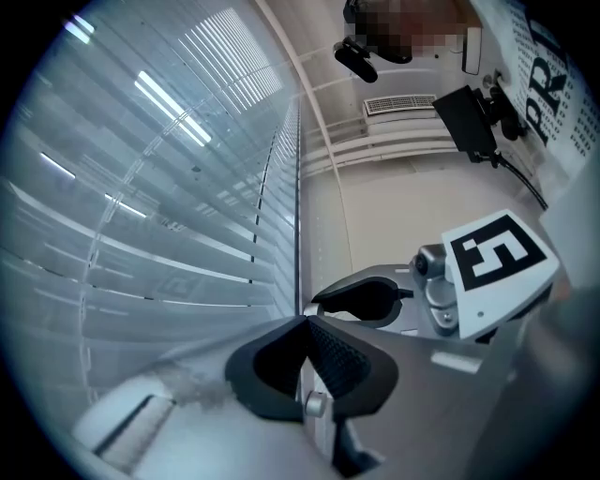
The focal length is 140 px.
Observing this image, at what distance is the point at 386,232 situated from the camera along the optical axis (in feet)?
4.764

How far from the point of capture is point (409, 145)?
4.298ft

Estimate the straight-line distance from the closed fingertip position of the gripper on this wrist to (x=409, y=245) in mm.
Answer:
1660

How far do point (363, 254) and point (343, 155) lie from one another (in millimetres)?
1251

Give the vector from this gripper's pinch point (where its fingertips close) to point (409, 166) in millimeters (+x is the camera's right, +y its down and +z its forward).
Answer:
(1586, -1147, 1532)

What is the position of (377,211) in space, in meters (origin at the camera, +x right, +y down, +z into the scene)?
(0.935, -0.357, 1.592)

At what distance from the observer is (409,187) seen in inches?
60.47

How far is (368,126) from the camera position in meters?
1.323

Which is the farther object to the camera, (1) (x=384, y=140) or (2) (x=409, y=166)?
(2) (x=409, y=166)

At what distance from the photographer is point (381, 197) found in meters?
1.643

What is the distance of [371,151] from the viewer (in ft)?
4.877

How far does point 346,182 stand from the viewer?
1946 mm

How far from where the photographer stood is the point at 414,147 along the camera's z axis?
129.8 centimetres

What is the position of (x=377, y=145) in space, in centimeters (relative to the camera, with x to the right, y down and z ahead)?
(95.8, -119.1, 145.3)

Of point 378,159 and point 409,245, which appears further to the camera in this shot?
point 378,159

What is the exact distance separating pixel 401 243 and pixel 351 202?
807 millimetres

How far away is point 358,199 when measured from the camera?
1.759m

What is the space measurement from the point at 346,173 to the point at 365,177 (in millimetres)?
304

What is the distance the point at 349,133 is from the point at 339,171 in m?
0.588

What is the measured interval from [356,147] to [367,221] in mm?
939

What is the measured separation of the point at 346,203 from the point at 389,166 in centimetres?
95.0

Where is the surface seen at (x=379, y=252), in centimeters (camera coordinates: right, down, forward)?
(84.2, 13.2, 140.6)
